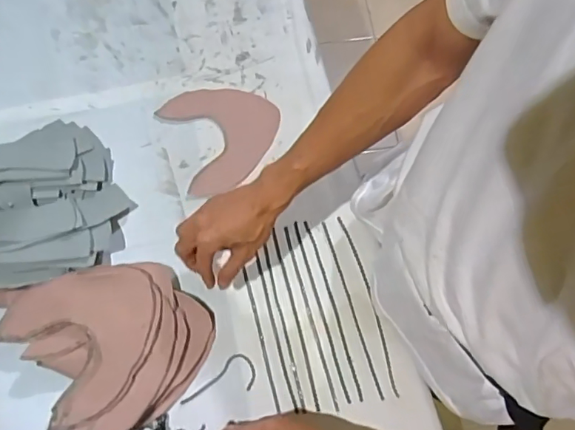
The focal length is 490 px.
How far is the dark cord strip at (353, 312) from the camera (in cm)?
64.4
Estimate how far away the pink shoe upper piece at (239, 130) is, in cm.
73.0
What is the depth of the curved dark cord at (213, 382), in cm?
61.9
